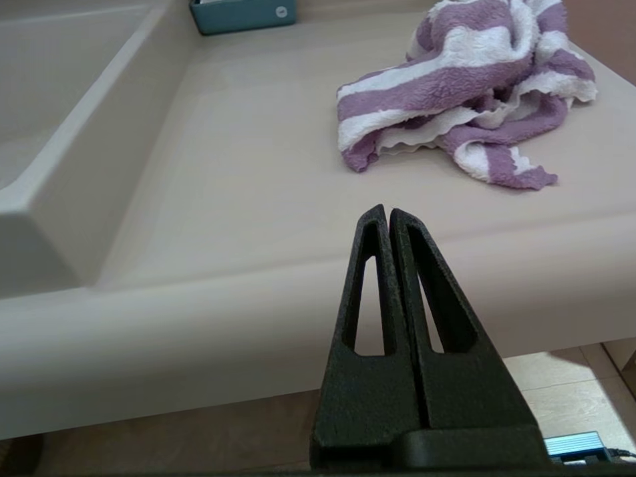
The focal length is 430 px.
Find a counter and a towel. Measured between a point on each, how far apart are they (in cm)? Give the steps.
Counter: at (251, 162), depth ≈ 28.9 cm
Towel: at (465, 89), depth ≈ 26.0 cm
Difference across the image ≈ 14.3 cm
Depth difference = 28.9 − 26.0 = 2.9 cm
Total distance = √(difference across the image² + depth difference²) = √(14.3² + 2.9²) = 14.6 cm
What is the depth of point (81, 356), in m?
0.207
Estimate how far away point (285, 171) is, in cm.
28.0
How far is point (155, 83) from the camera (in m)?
0.336
